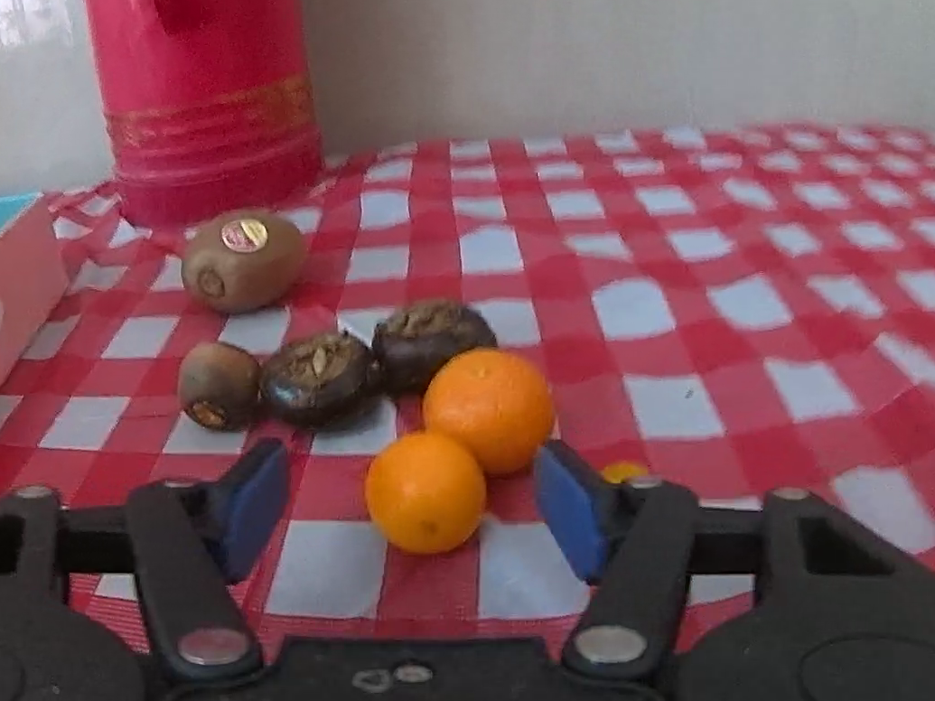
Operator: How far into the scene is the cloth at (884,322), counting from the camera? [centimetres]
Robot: 23.8 centimetres
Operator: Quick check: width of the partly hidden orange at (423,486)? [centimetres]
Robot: 3.0 centimetres
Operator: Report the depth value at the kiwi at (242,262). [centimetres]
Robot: 28.2 centimetres
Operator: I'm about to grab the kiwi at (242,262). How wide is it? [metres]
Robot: 0.055 metres
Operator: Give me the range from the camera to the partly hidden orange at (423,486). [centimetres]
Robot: 16.2 centimetres
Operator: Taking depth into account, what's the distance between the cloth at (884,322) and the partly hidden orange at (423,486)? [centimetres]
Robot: 21.8 centimetres
